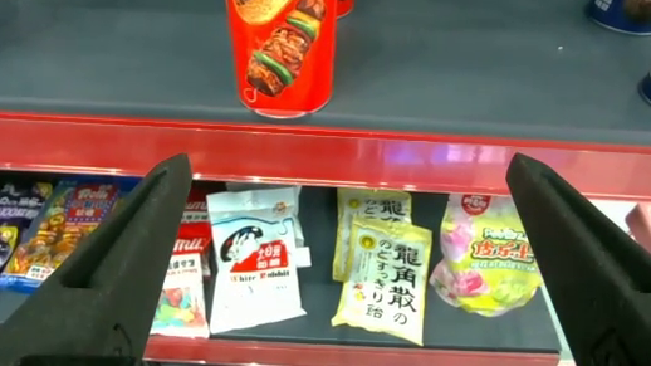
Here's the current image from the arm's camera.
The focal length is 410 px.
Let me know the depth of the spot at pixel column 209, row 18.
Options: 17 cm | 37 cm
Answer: 37 cm
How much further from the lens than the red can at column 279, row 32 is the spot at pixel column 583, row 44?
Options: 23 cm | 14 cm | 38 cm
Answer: 14 cm
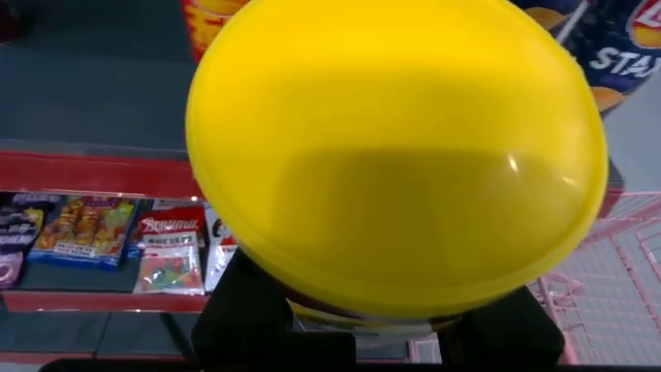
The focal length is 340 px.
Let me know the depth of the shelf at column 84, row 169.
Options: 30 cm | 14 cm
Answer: 30 cm
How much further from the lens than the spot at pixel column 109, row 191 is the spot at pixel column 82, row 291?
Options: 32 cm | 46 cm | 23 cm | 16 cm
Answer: 32 cm
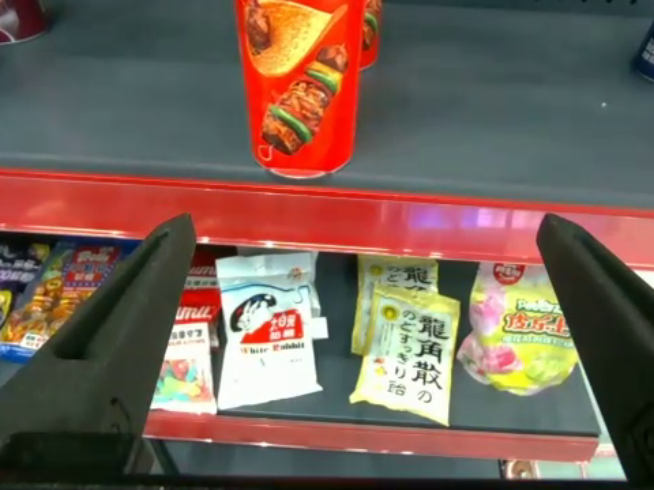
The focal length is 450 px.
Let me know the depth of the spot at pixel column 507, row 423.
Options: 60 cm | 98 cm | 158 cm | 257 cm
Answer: 60 cm
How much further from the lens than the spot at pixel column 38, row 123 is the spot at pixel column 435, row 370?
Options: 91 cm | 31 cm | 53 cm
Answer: 31 cm
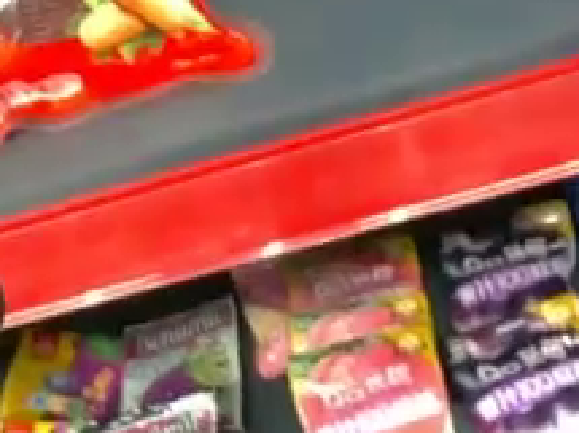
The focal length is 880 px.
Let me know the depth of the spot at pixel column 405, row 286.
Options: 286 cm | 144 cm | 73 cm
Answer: 73 cm
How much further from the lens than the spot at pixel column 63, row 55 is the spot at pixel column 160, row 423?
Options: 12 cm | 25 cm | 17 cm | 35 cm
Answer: 35 cm
